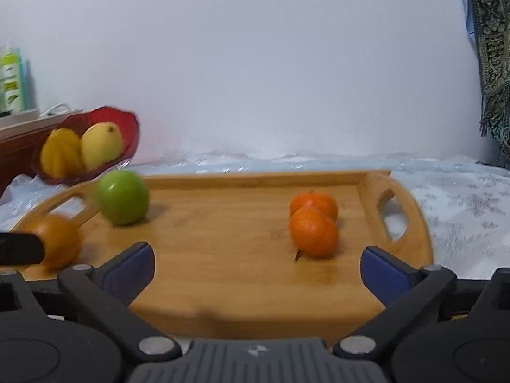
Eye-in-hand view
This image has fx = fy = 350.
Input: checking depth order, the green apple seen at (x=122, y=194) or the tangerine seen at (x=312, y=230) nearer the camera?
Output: tangerine
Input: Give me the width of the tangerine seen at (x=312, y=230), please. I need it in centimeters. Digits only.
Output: 4
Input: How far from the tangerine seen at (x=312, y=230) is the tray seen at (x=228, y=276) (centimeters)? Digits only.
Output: 7
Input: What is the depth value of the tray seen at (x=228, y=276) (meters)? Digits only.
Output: 0.25
